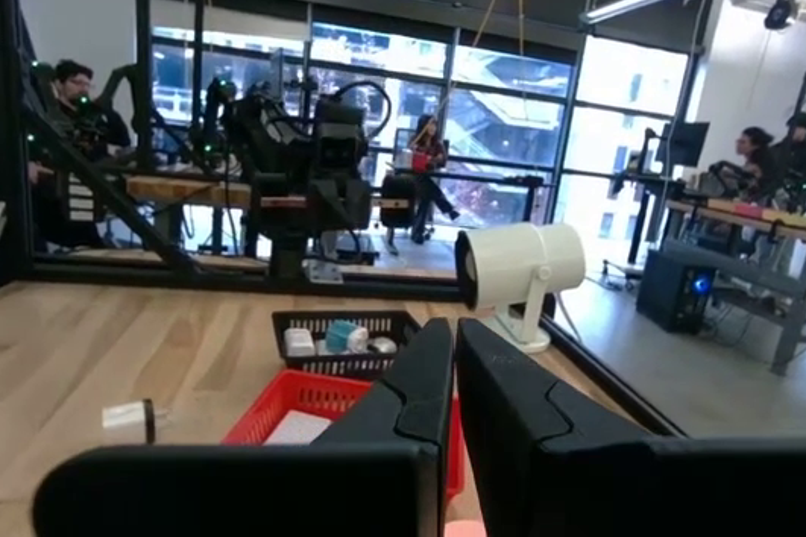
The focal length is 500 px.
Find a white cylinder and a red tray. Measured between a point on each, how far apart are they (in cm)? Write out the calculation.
White cylinder: pixel (518, 248), depth ≈ 61.5 cm
Red tray: pixel (322, 395), depth ≈ 40.6 cm
Gap in the image plane ≈ 23.9 cm
Depth gap = 61.5 − 40.6 = 20.9 cm
Distance = √(gap in the image plane² + depth gap²) = √(23.9² + 20.9²) = 31.7 cm
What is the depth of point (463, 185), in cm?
450.0
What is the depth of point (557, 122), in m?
4.562
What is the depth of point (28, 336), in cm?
52.1
